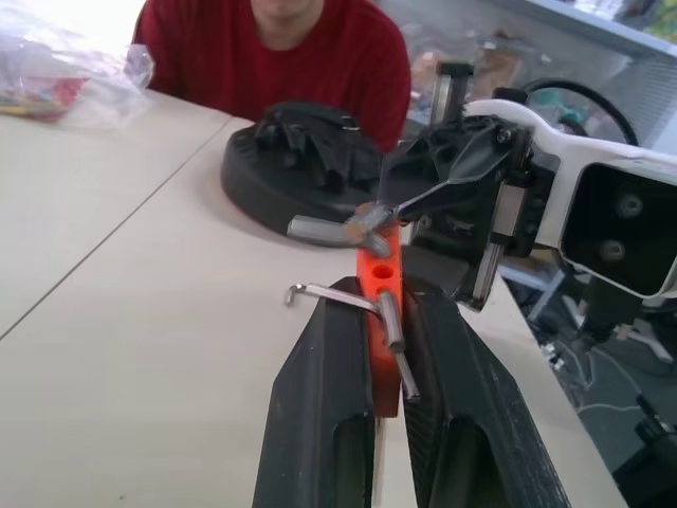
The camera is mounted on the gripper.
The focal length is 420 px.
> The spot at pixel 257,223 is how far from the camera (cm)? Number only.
41.1
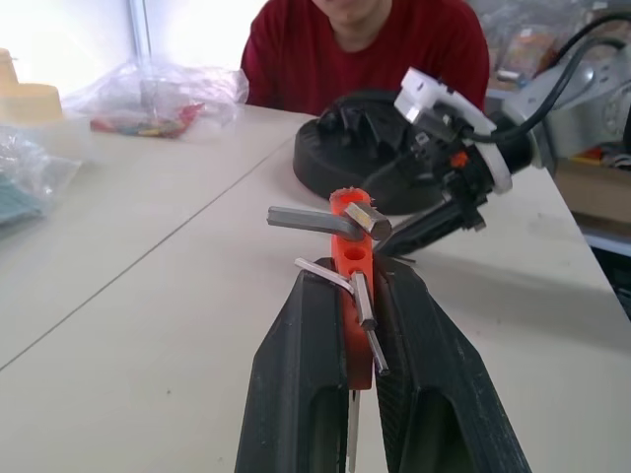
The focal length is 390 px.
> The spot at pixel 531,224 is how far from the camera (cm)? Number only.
42.8
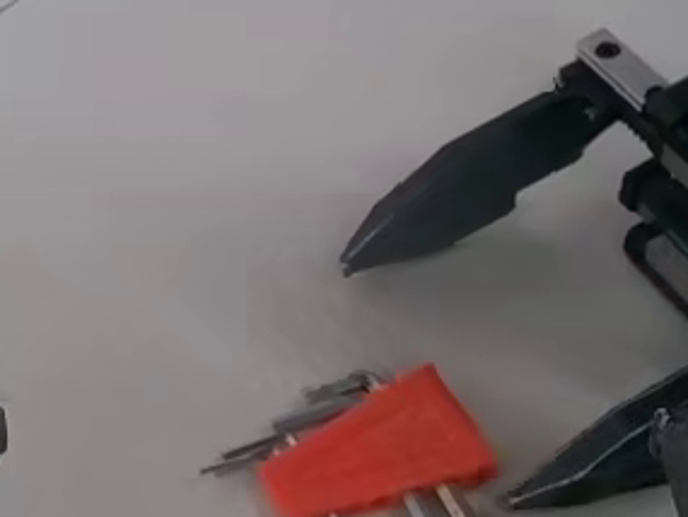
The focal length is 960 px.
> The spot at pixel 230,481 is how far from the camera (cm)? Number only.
20.4
